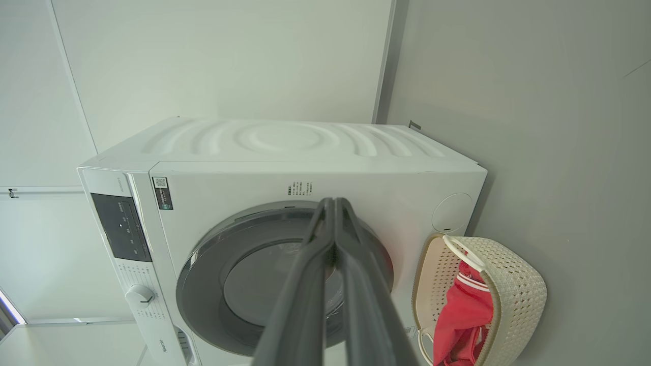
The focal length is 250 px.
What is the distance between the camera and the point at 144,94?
807mm

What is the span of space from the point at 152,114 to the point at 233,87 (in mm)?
289

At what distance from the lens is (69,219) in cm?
93.0

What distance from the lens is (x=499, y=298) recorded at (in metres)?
0.333

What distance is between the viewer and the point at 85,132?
0.815m

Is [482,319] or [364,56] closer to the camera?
[482,319]

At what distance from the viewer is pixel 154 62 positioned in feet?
2.545

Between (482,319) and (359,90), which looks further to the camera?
(359,90)

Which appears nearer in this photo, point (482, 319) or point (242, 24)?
point (482, 319)

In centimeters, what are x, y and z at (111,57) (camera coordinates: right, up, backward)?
(-65.8, 38.1, -74.4)

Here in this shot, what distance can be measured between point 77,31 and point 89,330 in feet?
4.074

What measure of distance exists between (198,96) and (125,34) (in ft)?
0.850

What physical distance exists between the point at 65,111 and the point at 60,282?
2.557ft

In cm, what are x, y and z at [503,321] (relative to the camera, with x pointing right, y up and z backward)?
(24.2, -19.1, -33.1)

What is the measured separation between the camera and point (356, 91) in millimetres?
914

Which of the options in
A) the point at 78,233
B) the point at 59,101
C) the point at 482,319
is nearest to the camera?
the point at 482,319

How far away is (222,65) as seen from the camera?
0.814 m

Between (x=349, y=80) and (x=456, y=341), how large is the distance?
801 millimetres

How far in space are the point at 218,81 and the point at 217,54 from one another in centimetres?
8.2

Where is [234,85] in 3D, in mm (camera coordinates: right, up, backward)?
(-304, 324, -843)

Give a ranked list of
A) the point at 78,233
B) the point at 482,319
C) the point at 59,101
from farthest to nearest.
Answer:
the point at 78,233
the point at 59,101
the point at 482,319

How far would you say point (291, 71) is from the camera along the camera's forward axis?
0.849 metres

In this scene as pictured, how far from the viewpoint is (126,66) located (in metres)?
0.763
